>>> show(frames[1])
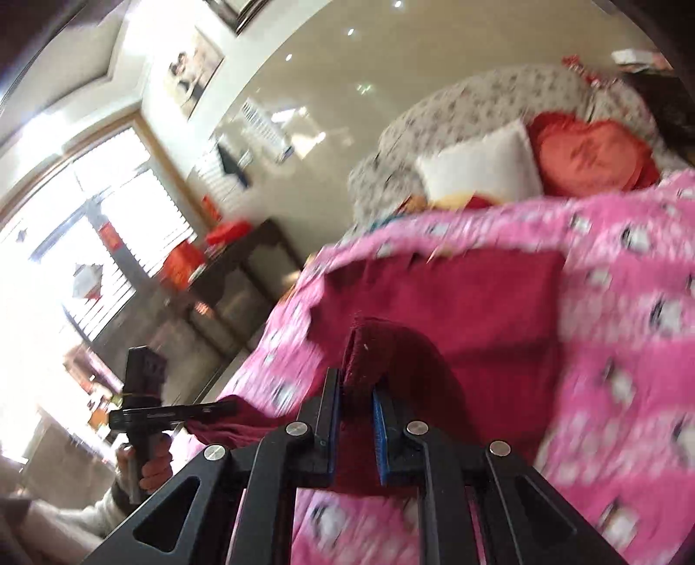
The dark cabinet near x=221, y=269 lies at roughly 65.5in from the camera.
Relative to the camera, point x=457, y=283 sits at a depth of 12.4in.
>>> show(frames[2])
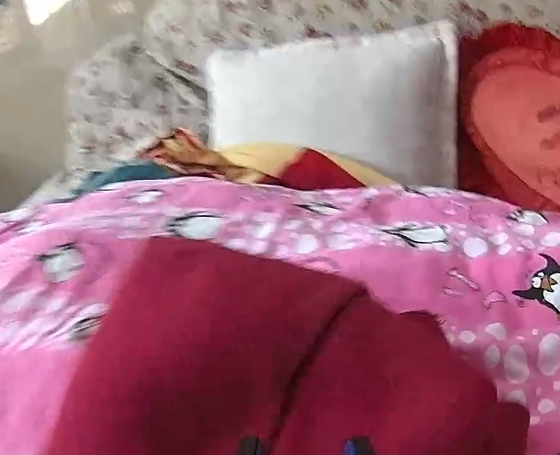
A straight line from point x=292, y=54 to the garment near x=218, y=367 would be 25.5in long.
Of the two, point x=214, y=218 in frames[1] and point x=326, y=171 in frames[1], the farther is point x=214, y=218 in frames[1].
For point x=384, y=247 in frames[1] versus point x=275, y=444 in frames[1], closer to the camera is point x=275, y=444 in frames[1].
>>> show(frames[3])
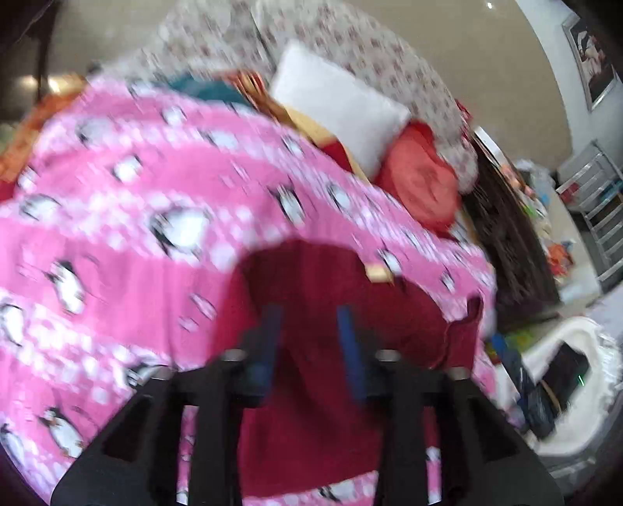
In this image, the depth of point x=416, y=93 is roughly 24.1in.
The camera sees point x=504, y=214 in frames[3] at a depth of 34.2in.
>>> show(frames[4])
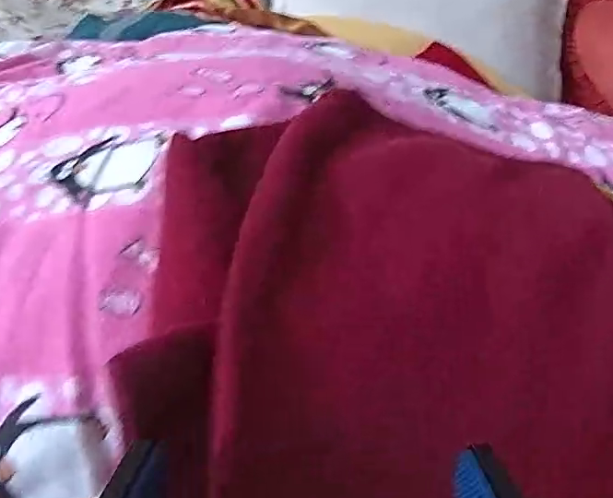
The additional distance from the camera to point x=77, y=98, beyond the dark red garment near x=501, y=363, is 5.0in.
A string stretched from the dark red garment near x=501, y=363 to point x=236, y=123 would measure 6.4in.
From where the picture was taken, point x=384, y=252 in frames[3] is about 14.6in away.
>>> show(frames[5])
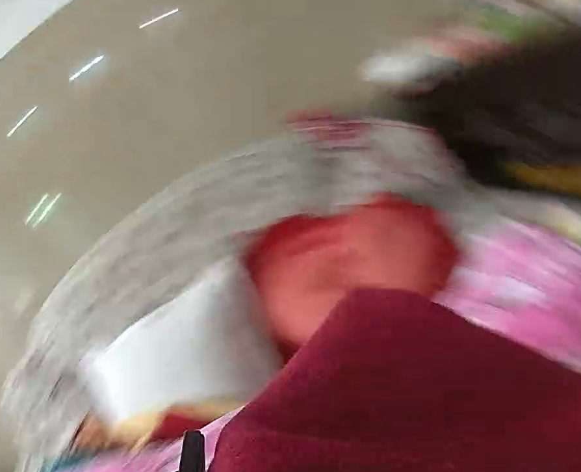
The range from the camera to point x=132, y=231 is 34.4in.
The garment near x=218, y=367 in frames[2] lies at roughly 6.4in from the camera.
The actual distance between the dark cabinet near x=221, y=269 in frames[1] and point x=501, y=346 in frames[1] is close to 70.4in.
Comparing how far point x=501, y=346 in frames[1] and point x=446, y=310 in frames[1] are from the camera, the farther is point x=446, y=310 in frames[1].
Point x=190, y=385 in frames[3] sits 2.6in from the camera.
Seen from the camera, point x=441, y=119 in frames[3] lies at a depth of 27.1in.
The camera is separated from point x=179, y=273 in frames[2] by 8.2in.
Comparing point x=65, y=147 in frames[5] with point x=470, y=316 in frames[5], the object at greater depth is point x=65, y=147 in frames[5].
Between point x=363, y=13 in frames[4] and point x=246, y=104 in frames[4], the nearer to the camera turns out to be point x=246, y=104 in frames[4].
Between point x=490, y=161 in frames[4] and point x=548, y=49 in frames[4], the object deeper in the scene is point x=548, y=49 in frames[4].
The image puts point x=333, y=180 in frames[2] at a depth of 22.7in.
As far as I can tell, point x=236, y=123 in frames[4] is 10.3in from the camera.
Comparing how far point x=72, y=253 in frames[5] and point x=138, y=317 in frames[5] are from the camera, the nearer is point x=138, y=317 in frames[5].
